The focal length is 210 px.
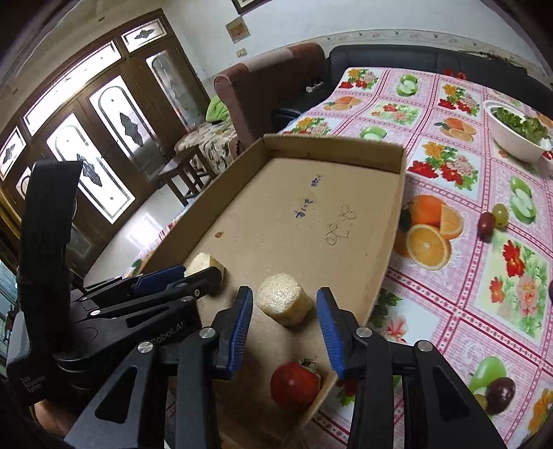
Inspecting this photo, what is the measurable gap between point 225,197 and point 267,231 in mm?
89

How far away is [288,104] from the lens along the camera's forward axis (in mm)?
1207

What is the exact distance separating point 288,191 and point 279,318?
0.517 ft

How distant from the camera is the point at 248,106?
3.686 ft

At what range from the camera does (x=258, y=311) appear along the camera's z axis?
0.166 metres

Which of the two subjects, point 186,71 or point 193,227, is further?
point 186,71

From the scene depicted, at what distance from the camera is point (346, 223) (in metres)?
0.195

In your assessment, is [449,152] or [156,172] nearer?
[449,152]

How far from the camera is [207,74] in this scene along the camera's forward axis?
2.299m

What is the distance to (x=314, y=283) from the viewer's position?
0.168 meters

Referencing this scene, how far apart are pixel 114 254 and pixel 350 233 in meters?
2.814

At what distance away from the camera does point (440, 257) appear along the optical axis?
147mm

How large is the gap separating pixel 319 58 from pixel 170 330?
191.7 cm

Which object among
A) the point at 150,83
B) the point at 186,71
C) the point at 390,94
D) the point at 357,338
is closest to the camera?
the point at 357,338

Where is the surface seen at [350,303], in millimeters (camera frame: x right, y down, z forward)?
(51, 49, 149)

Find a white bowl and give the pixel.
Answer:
(514,140)

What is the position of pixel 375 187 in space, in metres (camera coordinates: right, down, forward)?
(0.103, -0.056, 0.214)

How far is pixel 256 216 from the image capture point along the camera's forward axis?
0.238 m
